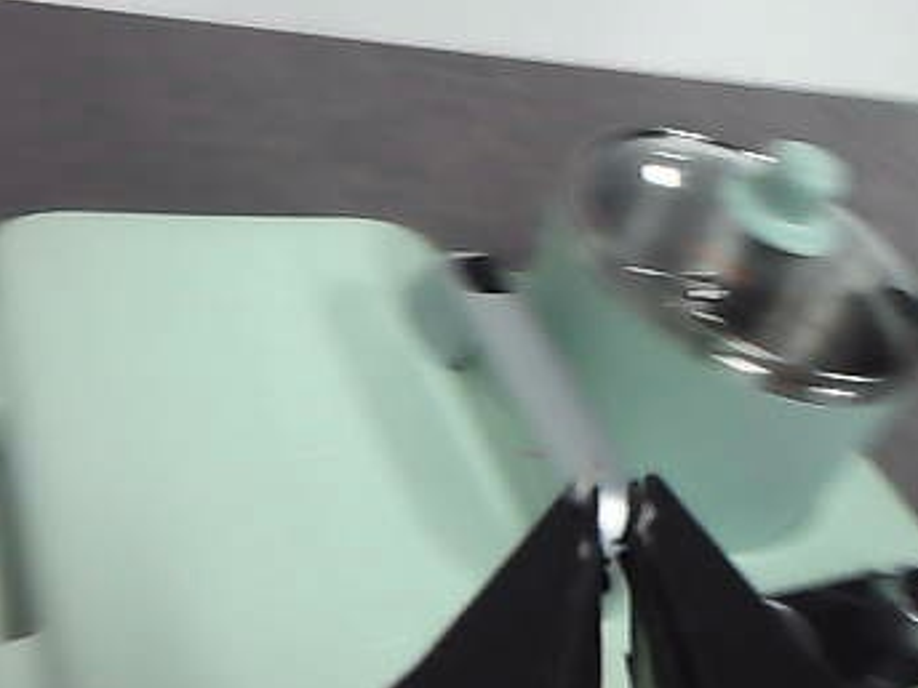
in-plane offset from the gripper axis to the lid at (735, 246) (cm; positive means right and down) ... 4.4, 9.7
